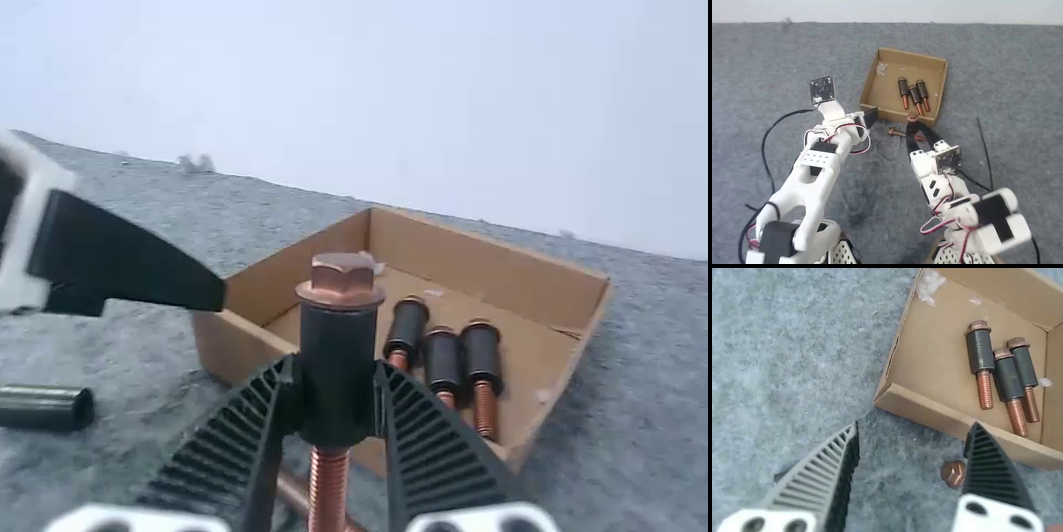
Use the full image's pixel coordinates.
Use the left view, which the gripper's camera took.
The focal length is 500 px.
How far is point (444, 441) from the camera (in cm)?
9.7
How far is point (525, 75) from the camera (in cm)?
35.2
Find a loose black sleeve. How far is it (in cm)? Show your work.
Pixel: (44, 406)
Edges: (45, 430), (48, 386)
Span in the image = √((48 - 45)² + (430 - 386)²) = 44 px
Actual span ≈ 1.7 cm
Distance from the camera = focal length × actual span / span in the image = 500 × 1.7 / 44 = 19.3 cm
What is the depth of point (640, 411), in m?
0.225
